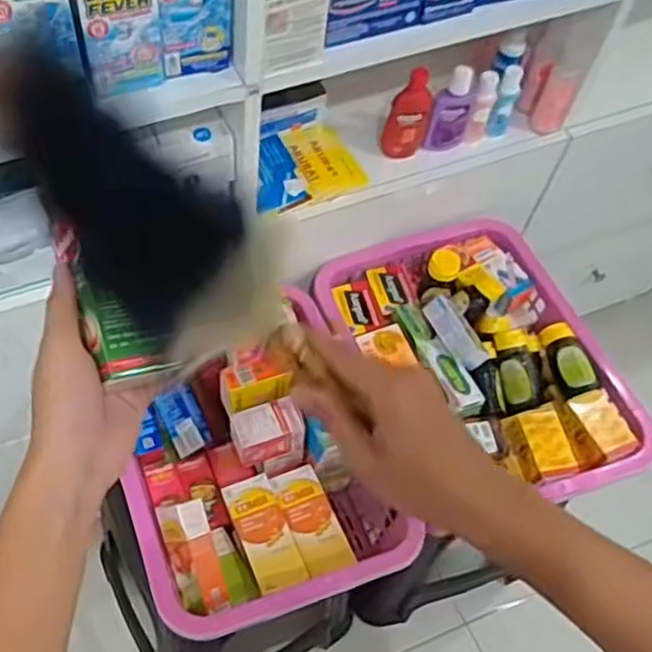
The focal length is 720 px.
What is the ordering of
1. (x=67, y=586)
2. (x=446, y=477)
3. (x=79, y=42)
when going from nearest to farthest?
(x=67, y=586), (x=446, y=477), (x=79, y=42)

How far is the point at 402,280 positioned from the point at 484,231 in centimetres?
13.9

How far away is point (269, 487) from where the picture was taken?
89.6 cm

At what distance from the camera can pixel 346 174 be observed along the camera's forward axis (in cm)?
97.6

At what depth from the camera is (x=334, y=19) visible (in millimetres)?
754

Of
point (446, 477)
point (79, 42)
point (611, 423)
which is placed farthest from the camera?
point (611, 423)

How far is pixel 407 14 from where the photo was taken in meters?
0.802

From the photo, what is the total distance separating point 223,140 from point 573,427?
0.546 m

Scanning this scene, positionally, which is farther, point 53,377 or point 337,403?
point 337,403

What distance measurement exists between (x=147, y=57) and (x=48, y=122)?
1.276 ft

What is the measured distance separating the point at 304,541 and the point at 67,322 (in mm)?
570

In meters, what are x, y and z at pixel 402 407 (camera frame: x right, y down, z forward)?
(0.039, 0.044, 0.390)

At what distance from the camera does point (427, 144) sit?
101.6cm

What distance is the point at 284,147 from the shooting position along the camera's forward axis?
0.958 metres

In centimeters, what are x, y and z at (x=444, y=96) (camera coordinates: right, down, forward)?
(14.5, -29.3, 95.6)

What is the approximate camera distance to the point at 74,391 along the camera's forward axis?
1.172ft

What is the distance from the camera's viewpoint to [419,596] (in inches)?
50.65

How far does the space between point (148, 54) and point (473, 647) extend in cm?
109.4

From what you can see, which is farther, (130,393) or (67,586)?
(130,393)

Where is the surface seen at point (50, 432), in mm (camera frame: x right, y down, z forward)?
(-140, 54, 346)

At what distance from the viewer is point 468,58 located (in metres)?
1.085

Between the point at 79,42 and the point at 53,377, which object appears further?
the point at 79,42

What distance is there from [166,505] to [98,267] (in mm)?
577
